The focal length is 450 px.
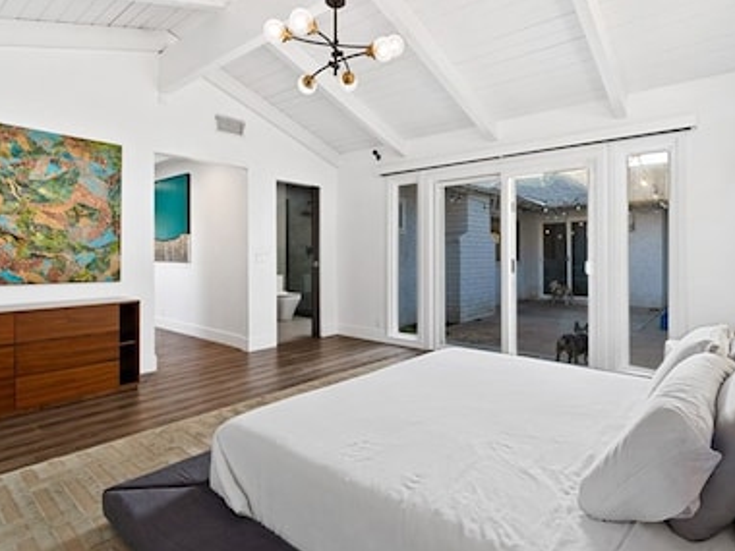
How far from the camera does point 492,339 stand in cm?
513

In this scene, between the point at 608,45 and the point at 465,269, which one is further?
the point at 465,269

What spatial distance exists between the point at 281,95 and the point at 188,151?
1.23 metres

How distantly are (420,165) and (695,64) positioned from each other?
2.74m

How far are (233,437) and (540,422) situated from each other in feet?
3.84

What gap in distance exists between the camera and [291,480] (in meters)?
1.48

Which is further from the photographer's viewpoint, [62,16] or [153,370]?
[153,370]

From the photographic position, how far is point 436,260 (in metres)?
5.39

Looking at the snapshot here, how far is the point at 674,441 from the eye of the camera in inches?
40.2

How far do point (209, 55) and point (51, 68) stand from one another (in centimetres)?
134

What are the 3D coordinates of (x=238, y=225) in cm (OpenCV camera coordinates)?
(-154, -63, 548)

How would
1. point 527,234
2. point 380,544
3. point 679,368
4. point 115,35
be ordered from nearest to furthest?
1. point 380,544
2. point 679,368
3. point 115,35
4. point 527,234

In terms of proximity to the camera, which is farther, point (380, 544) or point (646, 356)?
point (646, 356)

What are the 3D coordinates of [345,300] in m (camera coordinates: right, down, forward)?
(-0.28, 0.34, 6.31)

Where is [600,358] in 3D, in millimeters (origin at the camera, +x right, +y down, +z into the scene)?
(2160, 755, 4063)

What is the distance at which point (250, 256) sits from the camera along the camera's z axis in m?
5.36

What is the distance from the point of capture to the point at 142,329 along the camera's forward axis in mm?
4373

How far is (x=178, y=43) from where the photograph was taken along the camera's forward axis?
416 cm

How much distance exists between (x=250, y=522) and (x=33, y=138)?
12.2 feet

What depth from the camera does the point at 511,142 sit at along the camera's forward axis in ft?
14.7

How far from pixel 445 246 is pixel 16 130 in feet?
13.8

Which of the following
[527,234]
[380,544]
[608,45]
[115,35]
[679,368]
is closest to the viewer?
[380,544]

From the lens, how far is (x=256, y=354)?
523 centimetres
